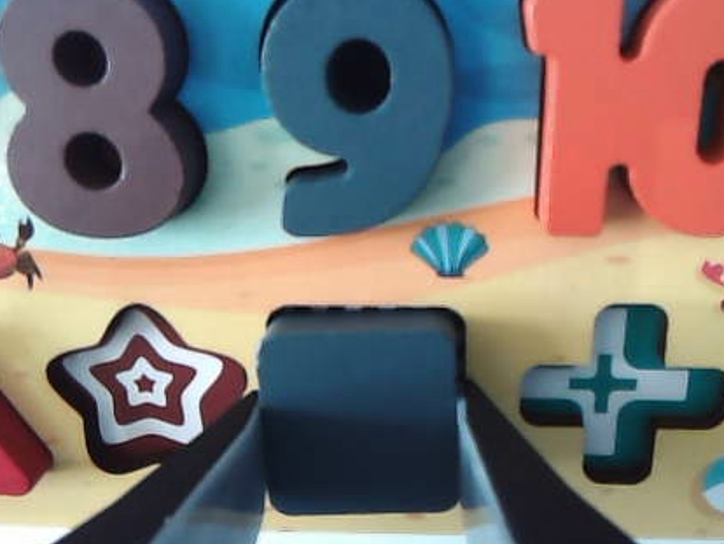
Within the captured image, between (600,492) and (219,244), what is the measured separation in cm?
8.1

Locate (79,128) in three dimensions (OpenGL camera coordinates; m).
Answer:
(-0.041, 0.021, -0.120)

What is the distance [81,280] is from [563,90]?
3.32 inches

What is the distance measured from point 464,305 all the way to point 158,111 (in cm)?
5.7

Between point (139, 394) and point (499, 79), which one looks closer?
point (499, 79)

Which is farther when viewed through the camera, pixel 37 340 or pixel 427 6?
pixel 37 340

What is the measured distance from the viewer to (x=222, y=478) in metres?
0.11

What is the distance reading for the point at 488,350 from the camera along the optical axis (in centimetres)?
13.4

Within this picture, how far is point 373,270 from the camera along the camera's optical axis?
13.1 cm

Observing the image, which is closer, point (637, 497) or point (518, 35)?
point (518, 35)

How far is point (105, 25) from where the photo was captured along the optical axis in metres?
0.11

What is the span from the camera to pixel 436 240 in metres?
0.13

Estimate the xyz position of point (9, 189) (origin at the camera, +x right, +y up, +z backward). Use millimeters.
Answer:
(-57, 13, -133)

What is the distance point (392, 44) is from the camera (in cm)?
11.1

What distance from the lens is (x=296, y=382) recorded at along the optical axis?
0.414 feet

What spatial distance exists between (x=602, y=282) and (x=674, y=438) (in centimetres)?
3.3

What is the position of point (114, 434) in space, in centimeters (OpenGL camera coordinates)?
(-4.6, -3.0, -15.1)

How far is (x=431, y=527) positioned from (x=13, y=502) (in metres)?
0.08

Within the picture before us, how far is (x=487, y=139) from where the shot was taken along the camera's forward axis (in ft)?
0.40

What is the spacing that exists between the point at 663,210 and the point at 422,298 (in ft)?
0.13

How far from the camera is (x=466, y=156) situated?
0.403 ft
